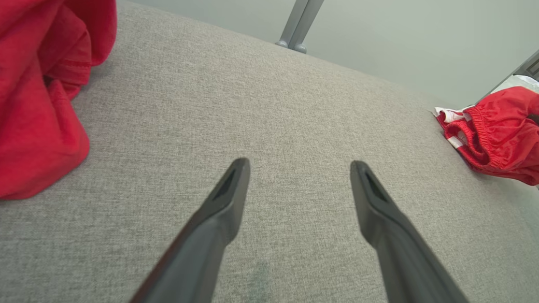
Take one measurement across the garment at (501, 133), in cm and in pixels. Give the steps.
Actual size ~ 13.0 cm
Edges: (490, 95), (514, 178)
Size in the image = sqrt((514 - 490)**2 + (178 - 95)**2) = 86 px
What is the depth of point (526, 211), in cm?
36.1
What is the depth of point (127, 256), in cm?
12.5
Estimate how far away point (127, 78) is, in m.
0.19
